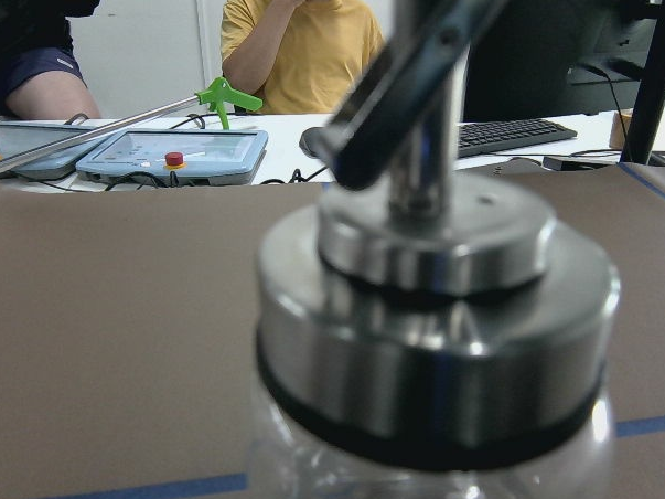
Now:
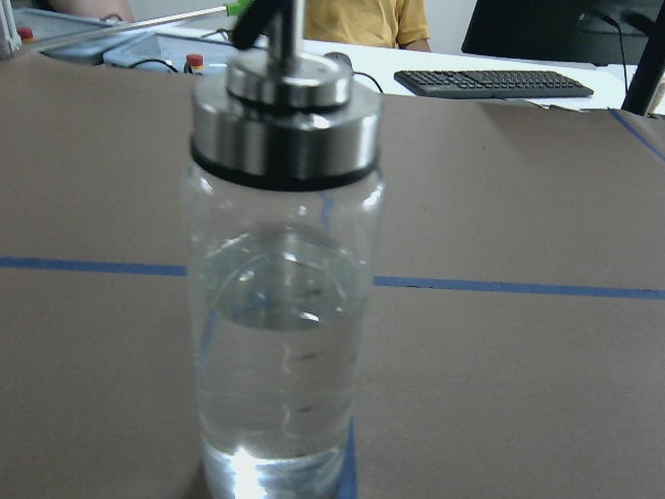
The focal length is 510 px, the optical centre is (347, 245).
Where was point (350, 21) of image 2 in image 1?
[319, 88]
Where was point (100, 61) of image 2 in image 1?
[72, 170]
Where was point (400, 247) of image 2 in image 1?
hidden
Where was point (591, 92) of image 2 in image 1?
[575, 133]
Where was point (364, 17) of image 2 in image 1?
[332, 82]
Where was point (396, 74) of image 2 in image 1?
hidden
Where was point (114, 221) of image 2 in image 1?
[131, 417]
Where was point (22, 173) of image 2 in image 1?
[11, 362]
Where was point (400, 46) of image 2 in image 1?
hidden
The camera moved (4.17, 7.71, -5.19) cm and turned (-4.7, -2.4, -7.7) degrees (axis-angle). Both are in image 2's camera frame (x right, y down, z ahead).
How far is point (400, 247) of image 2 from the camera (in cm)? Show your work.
Same point in image 1: hidden, so can't triangulate
Estimated depth: about 38.2 cm
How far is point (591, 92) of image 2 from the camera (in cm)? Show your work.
Same point in image 1: (575, 133)
Lens distortion: small
Corrected for the turn = (575, 133) rotated by (4.7, 2.4, 7.7) degrees = (622, 120)
Shift in x = 622 - 591 = 31 px
Pixels from centre = 622 - 347 = 275 px
Depth = (focal length * move right - pixels from centre * move ahead) / shift = (510 * 4.17 - 275 * (-5.19)) / 31 = (2126.7 - (-1427.25)) / 31 = 3553.95 / 31 = 114.6 cm
